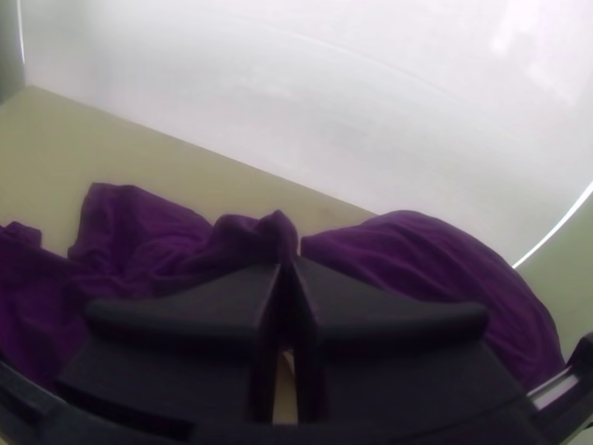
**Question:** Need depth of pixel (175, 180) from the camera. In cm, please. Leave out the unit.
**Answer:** 42.3

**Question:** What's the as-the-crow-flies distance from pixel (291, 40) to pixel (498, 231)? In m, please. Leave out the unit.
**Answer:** 0.642

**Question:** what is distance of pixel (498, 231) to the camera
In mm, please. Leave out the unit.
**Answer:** 580

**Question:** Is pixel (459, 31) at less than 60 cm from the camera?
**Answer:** Yes.

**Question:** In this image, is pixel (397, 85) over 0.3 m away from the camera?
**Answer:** Yes.

